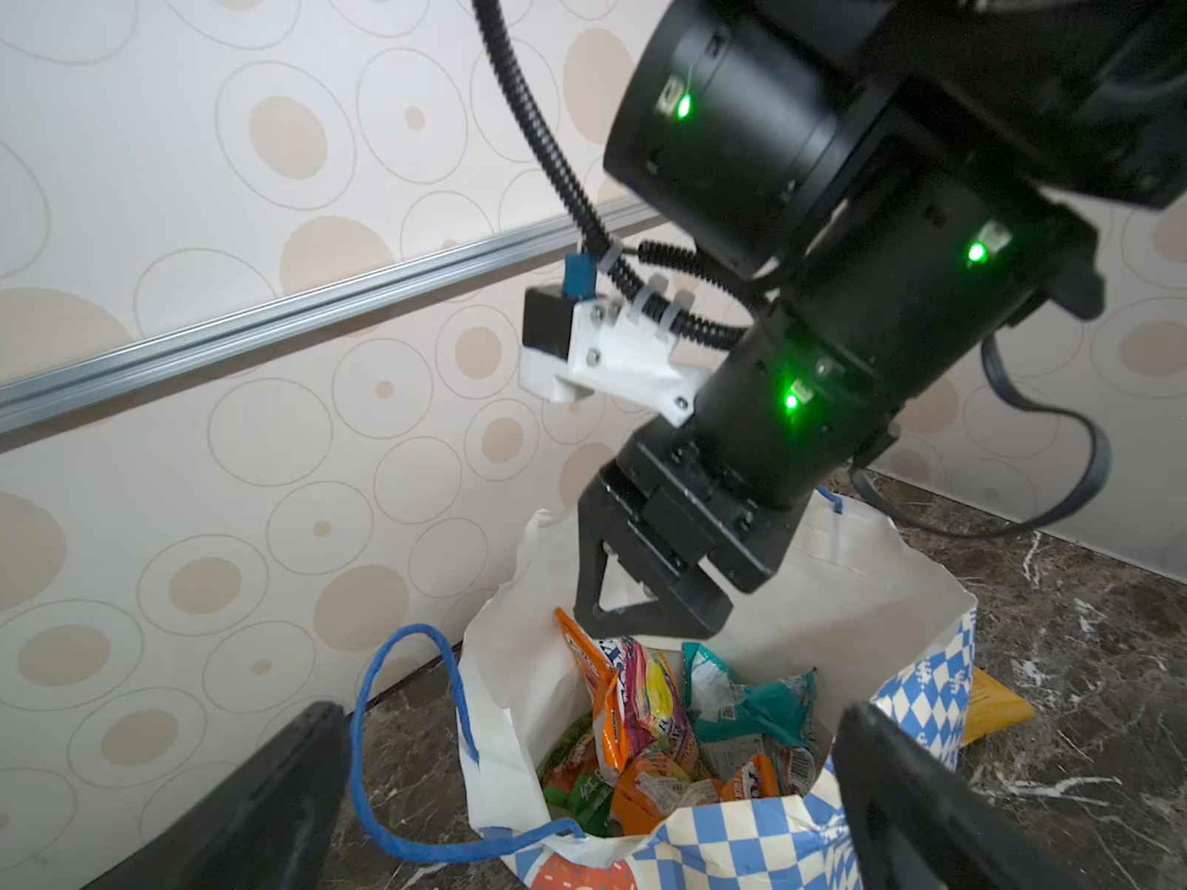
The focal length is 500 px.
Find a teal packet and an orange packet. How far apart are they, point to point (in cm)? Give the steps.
Teal packet: at (729, 709), depth ≈ 40.1 cm
Orange packet: at (754, 783), depth ≈ 32.4 cm
Gap across the image ≈ 0.8 cm
Depth gap = 40.1 - 32.4 = 7.7 cm
Straight-line distance = sqrt(gap across the image^2 + depth gap^2) = sqrt(0.8^2 + 7.7^2) = 7.7 cm
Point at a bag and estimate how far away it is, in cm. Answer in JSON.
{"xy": [863, 613], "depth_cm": 34.8}
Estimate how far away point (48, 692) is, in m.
0.445
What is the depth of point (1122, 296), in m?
0.534
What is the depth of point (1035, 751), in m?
0.422
